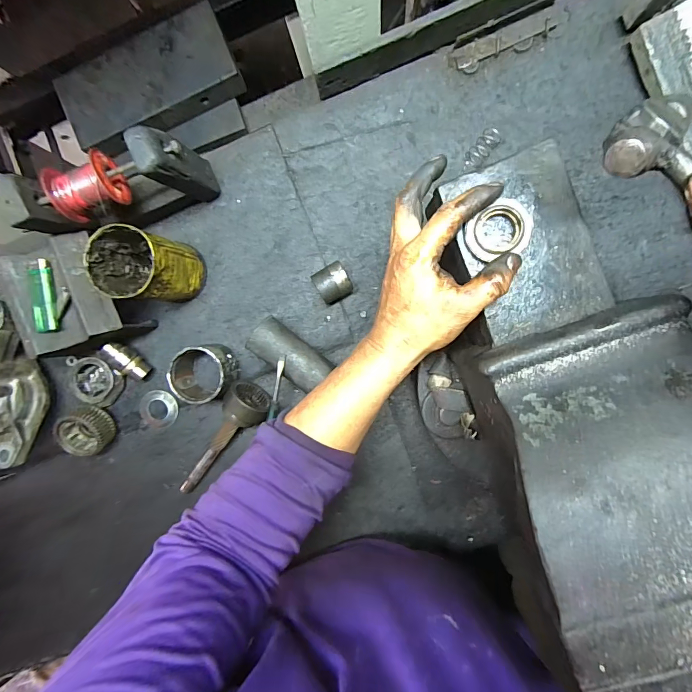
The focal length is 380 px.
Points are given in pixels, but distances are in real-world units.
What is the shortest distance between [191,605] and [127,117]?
28.83 inches

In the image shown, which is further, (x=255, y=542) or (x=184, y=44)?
(x=184, y=44)

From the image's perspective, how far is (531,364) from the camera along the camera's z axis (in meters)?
0.276

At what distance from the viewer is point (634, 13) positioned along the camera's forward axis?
0.407 metres

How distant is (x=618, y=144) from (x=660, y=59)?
1.017 feet

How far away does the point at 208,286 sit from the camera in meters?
0.489

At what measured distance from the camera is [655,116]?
23.1cm

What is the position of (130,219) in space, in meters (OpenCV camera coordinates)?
(-0.258, -0.151, 0.452)

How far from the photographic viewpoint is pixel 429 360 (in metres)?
0.436

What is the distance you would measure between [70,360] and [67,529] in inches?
11.27

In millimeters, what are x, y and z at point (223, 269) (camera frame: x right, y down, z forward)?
(-157, -99, 485)

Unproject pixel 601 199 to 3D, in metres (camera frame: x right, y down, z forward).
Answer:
(0.300, -0.172, 0.445)

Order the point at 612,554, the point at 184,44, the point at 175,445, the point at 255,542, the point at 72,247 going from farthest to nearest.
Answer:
1. the point at 184,44
2. the point at 175,445
3. the point at 72,247
4. the point at 255,542
5. the point at 612,554

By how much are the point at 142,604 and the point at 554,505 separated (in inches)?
10.55

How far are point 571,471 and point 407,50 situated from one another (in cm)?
45.1

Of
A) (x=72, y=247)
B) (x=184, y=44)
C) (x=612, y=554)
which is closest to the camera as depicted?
(x=612, y=554)

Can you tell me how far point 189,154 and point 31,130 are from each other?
0.732m

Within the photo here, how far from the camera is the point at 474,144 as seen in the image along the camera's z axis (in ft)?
1.504

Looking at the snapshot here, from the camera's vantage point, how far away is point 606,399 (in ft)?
0.830

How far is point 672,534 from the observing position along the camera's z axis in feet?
0.690

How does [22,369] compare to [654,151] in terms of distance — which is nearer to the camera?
[654,151]

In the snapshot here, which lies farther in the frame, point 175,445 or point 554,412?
point 175,445

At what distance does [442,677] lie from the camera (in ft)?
0.779
